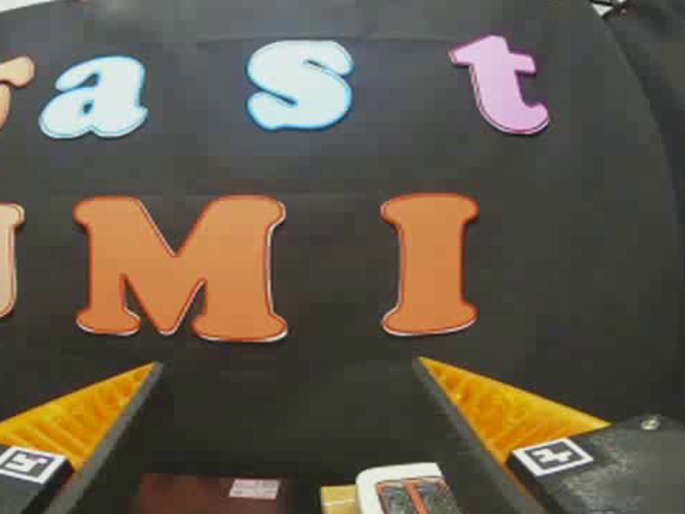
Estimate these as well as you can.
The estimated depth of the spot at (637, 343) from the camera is 33.6 in.
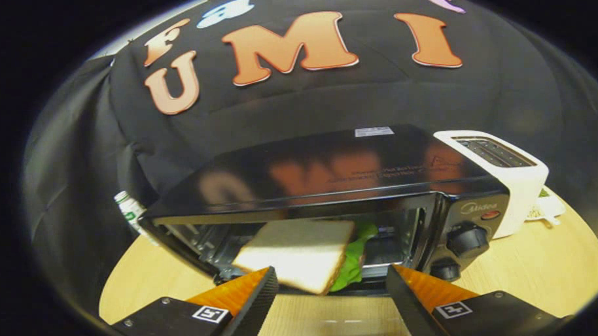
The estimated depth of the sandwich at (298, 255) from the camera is 7.9 in.
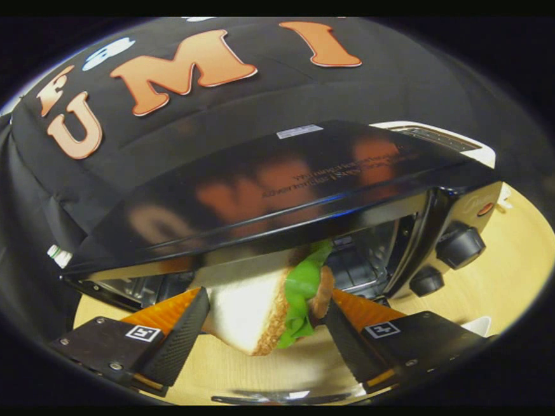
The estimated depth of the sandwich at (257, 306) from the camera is 4.7 in.
